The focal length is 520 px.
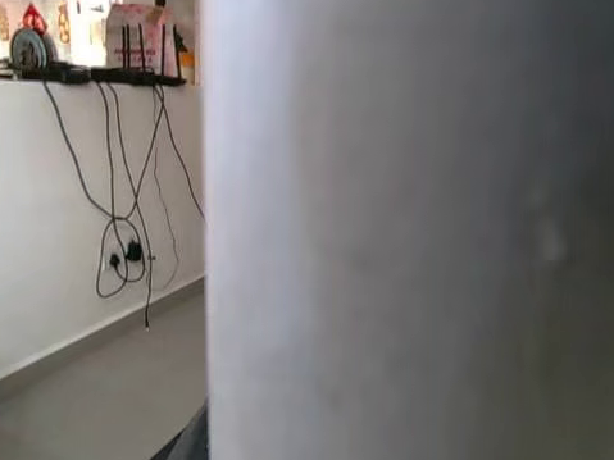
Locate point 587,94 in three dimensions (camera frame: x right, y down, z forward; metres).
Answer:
(0.018, -0.009, 0.032)

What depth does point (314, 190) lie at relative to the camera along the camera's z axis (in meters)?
0.036

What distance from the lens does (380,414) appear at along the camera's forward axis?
39 millimetres

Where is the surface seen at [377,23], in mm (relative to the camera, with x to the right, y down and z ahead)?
(4, -13, 33)

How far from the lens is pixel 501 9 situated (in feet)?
0.105

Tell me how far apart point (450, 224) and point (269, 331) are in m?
0.016

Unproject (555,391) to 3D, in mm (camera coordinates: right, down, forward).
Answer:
(18, 12, 38)

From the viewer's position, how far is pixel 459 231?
0.035 m

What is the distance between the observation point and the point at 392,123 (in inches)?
1.35

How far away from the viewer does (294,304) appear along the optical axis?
0.039 metres

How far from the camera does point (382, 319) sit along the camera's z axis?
0.037 m

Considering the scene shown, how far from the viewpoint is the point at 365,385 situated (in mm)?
39

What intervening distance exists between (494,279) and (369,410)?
0.014m

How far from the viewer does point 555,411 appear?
0.124ft

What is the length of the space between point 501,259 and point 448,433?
14mm
